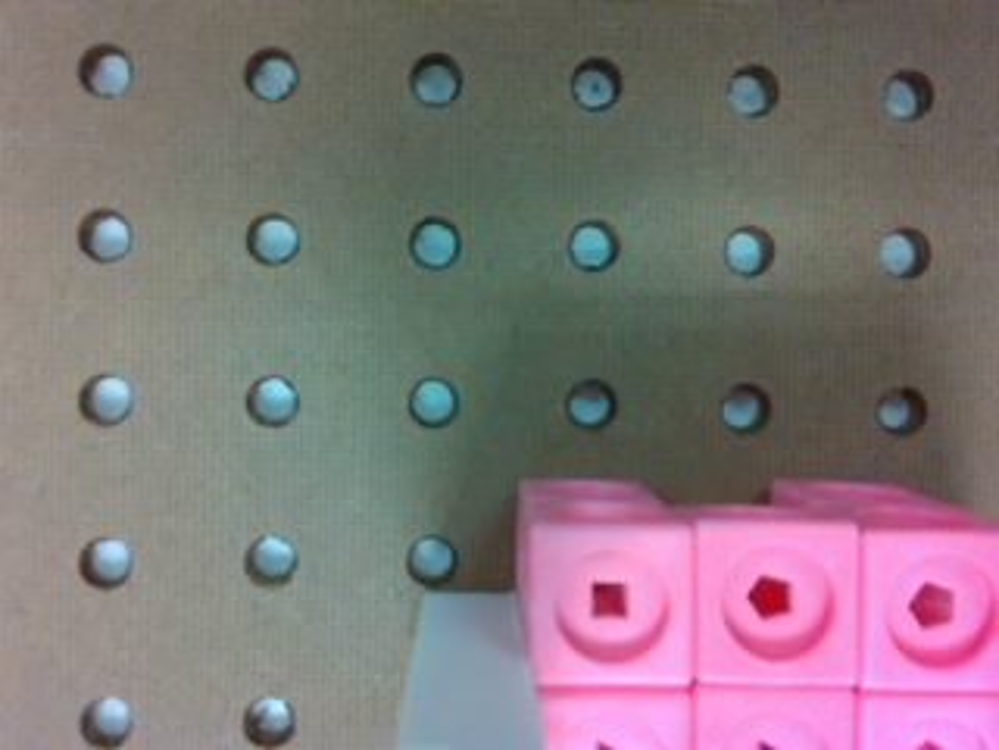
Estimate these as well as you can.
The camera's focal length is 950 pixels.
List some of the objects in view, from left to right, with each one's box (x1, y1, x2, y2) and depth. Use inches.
- brown pegboard: [0, 3, 999, 750]; 6.0 in
- pink plastic cube: [518, 481, 693, 688]; 4.5 in
- pink plastic cube: [540, 688, 693, 750]; 4.5 in
- pink plastic cube: [681, 506, 859, 688]; 4.7 in
- pink plastic cube: [693, 684, 855, 750]; 4.6 in
- pink plastic cube: [862, 512, 999, 691]; 4.8 in

